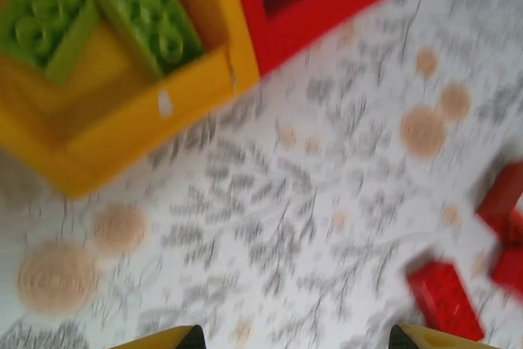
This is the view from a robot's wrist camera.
the on-screen vertical direction for getting the red brick @ (445, 299) to the yellow container @ (135, 110) is up
direction to move the yellow container @ (135, 110) to reach the red brick @ (445, 299), left or right: right
